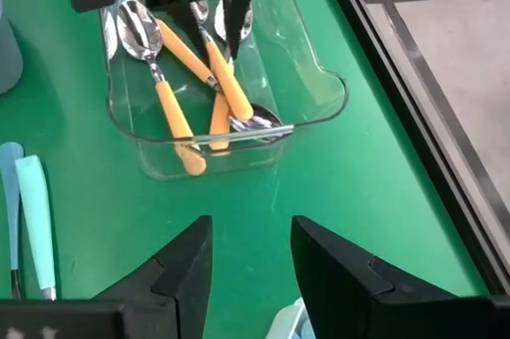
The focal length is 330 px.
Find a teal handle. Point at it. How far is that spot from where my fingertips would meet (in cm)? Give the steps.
Where the fingertips would meet: pixel (260, 233), depth ≈ 10.9 cm
Teal handle: pixel (32, 179), depth ≈ 26.6 cm
Forward = object depth - fingertip depth = 26.6 - 10.9 = 15.7 cm
Right of the fingertips ≈ -17.2 cm
Down from the fingertips ≈ -1.7 cm
Total distance = sqrt(forward^2 + right^2 + down^2) = sqrt(15.7^2 + (-17.2)^2 + (-1.7)^2) = 23.3 cm
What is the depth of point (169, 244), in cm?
8.2
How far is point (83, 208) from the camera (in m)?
0.28
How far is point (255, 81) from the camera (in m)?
0.35
